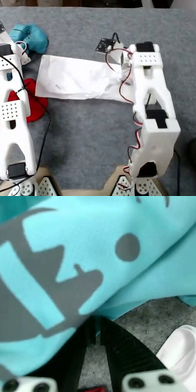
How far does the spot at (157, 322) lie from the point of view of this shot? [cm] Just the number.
12.8
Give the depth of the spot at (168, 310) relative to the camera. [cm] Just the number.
12.7
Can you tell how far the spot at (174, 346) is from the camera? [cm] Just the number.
13.1
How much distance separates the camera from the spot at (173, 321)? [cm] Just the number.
12.9
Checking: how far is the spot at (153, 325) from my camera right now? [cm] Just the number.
12.7
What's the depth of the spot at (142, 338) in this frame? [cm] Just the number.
12.8
